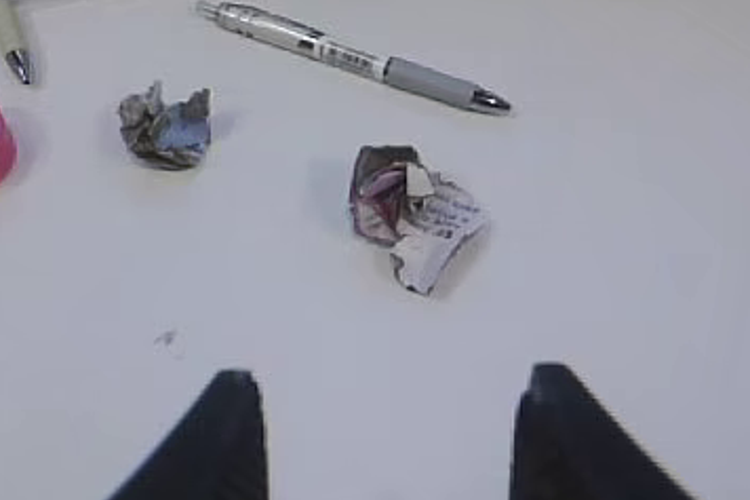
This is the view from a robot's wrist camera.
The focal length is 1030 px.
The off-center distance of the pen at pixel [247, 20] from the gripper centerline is 54 millimetres to the left.
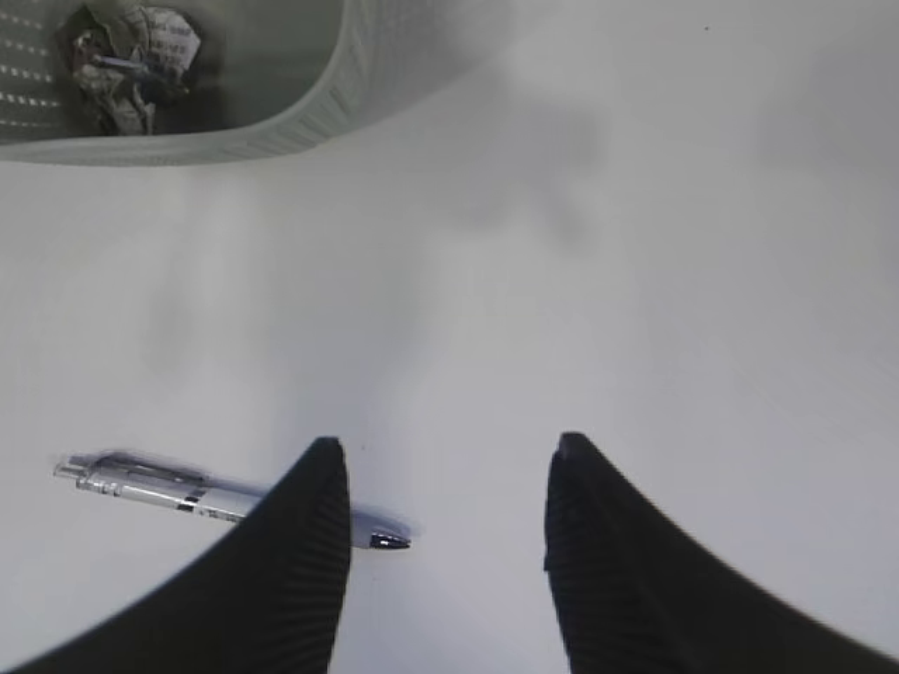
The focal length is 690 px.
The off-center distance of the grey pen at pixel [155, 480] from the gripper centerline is 117 millimetres to the left.
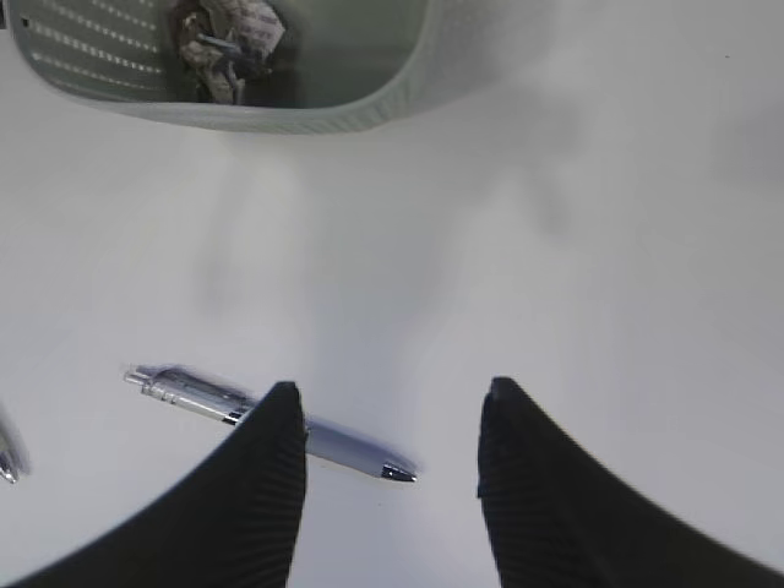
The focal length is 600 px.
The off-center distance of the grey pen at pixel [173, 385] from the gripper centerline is 103 millimetres to the left.
